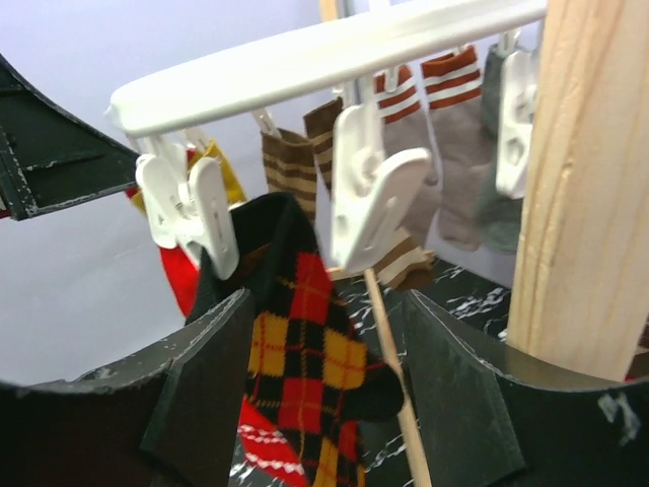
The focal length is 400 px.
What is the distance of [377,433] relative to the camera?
516mm

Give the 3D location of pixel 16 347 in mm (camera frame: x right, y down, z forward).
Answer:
(-448, 143, 564)

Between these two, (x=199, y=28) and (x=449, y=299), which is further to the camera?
(x=449, y=299)

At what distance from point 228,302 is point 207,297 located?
0.04m

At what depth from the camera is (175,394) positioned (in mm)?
77

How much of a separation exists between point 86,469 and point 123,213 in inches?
23.75

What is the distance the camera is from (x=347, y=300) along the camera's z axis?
74.6 cm

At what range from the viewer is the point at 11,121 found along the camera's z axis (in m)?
0.20

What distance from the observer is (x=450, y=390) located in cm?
9.0

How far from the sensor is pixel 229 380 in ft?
0.38

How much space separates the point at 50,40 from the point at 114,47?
70mm

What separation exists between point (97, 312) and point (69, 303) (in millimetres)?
42

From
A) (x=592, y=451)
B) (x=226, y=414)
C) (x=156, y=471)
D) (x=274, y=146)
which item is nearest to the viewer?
(x=592, y=451)

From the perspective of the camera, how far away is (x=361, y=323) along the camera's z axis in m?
0.69

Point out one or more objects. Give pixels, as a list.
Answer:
- white clip [188,213]
- bare wooden post [588,183]
- red-black-yellow argyle sock [303,375]

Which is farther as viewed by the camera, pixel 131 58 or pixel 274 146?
pixel 131 58

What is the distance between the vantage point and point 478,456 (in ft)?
0.24

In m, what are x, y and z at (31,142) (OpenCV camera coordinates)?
(-0.157, -0.056, 0.208)
